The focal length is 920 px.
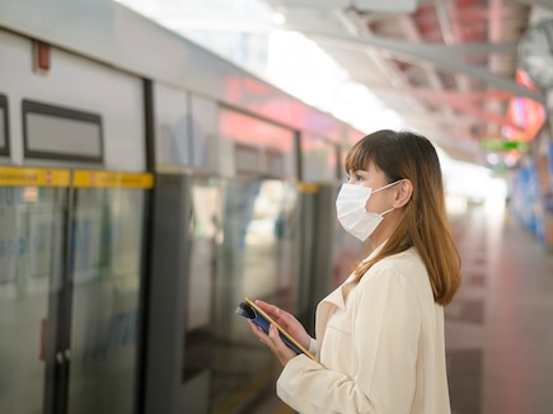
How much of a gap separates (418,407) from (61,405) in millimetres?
2620

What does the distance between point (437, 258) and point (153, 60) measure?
3.36 meters

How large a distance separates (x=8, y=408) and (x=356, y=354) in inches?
91.6

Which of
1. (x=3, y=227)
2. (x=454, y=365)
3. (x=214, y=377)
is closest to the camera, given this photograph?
(x=3, y=227)

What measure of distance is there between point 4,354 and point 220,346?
103 inches

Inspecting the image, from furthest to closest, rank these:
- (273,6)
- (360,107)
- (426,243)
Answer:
1. (360,107)
2. (273,6)
3. (426,243)

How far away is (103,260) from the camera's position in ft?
16.1

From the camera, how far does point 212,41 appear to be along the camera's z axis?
8.01m

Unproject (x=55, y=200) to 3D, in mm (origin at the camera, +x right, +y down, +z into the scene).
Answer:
(-1020, -32, 4291)

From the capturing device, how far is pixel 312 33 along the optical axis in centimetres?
1929

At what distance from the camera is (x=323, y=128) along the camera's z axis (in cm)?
1135

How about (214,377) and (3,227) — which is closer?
(3,227)

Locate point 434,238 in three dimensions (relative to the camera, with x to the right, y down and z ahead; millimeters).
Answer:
(403, 80, 2334)

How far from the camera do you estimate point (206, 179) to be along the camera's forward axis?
561cm

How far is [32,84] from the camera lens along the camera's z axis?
4.12m

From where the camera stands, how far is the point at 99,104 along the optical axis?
4771mm

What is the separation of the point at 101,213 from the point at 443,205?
2737 millimetres

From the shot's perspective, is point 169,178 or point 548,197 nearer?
point 169,178

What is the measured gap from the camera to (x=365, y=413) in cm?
214

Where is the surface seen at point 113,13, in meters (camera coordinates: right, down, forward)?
(-0.83, -0.99, 4.74)

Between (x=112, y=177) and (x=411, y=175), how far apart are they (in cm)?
280

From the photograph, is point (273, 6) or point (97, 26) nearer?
point (97, 26)

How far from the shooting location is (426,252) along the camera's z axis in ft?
7.60
